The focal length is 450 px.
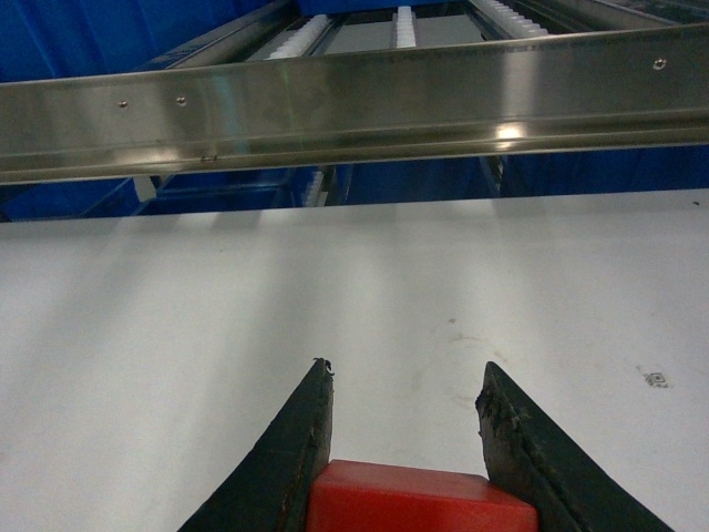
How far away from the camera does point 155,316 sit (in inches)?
16.99

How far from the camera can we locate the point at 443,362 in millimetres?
363

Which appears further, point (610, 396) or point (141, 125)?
point (141, 125)

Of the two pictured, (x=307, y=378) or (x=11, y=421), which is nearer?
(x=307, y=378)

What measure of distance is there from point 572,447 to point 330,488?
42 millimetres

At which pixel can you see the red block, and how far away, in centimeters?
(415, 498), 6.8 centimeters

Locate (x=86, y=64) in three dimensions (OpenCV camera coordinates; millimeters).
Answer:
(-258, -197, 410)

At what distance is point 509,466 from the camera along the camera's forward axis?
0.08m

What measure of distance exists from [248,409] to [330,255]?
0.18 meters

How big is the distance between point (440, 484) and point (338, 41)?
30.31 inches

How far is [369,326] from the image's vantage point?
39.8cm

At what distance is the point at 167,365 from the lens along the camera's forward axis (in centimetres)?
38.9

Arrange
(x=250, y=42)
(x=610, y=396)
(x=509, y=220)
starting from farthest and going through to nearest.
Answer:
(x=250, y=42), (x=509, y=220), (x=610, y=396)

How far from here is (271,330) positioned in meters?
0.41

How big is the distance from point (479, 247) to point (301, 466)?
0.41 m

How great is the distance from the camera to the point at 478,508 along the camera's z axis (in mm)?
73

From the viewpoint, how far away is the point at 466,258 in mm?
446

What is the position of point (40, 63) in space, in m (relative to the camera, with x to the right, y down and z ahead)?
(-0.295, -0.194, 0.402)
